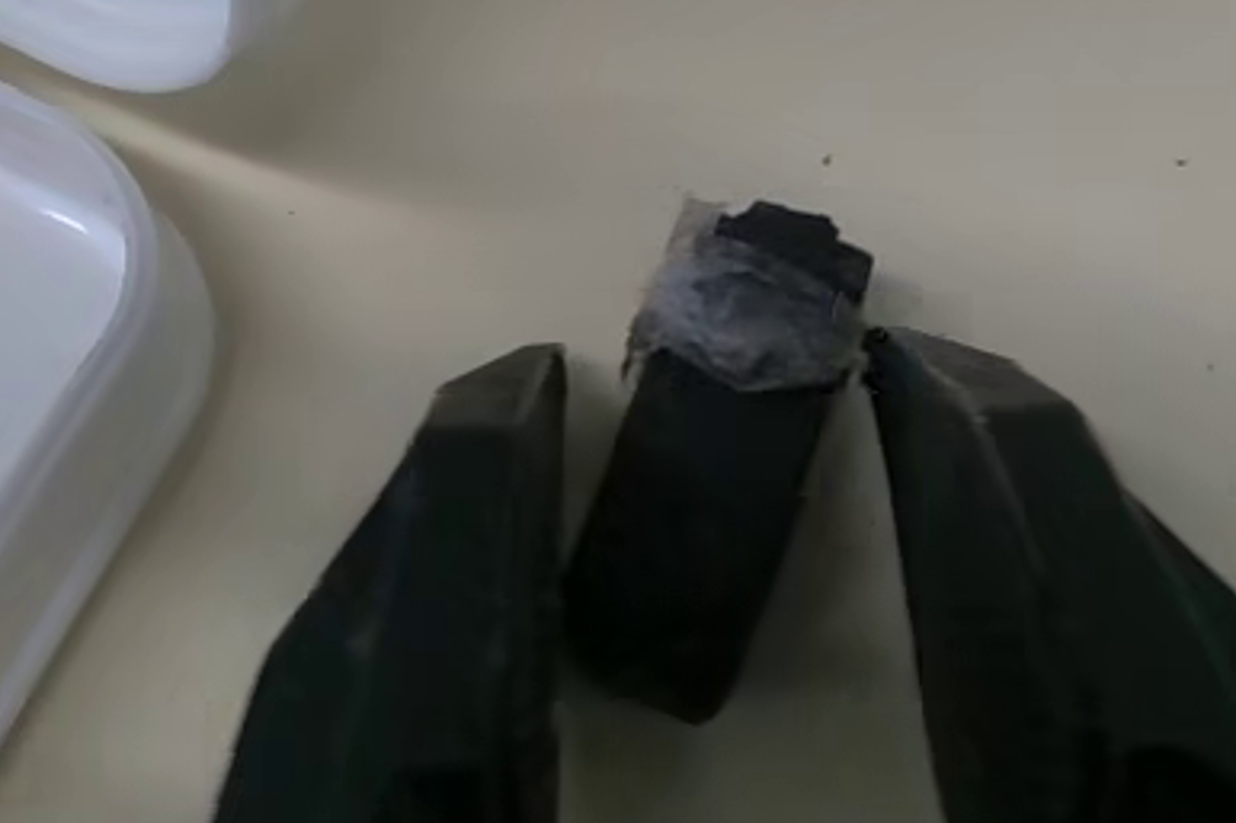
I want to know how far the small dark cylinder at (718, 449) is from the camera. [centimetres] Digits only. 9.6
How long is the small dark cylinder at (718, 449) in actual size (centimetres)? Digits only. 4.1
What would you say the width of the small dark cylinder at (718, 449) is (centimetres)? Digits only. 1.5
